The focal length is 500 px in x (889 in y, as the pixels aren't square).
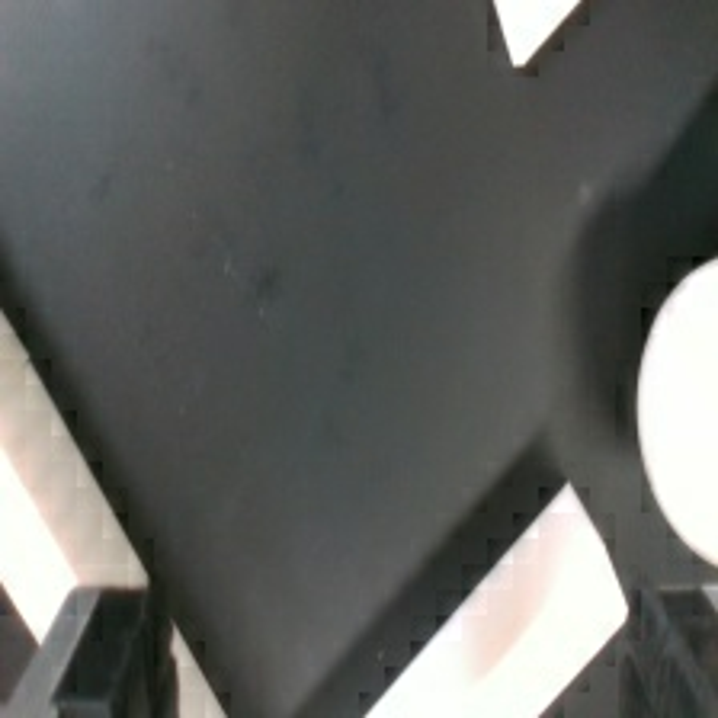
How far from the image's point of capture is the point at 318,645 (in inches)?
8.41

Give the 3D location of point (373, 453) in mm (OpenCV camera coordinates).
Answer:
(4, 22, 201)

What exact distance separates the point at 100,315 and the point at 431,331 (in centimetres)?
12.3

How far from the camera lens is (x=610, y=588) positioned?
18.0cm

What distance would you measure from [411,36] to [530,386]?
0.088 m

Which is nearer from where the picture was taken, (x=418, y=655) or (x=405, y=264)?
(x=405, y=264)

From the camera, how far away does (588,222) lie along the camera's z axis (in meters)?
0.191

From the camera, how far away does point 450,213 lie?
187mm

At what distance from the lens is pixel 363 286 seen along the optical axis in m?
0.190

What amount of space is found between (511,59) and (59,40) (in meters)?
0.156

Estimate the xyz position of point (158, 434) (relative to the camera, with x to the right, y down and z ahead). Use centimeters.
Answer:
(-7.9, 1.8, 19.6)

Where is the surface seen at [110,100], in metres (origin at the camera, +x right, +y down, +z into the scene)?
(-0.088, -0.049, 0.176)

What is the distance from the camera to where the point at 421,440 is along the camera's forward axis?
0.201 meters

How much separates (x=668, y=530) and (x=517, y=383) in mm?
77

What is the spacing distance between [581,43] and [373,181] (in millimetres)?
78

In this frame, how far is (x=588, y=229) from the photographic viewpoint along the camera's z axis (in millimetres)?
191

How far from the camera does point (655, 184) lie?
0.190 meters

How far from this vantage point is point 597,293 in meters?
0.195

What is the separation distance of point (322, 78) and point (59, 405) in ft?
0.396

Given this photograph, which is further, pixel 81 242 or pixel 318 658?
pixel 318 658

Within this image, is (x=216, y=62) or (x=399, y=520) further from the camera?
(x=399, y=520)
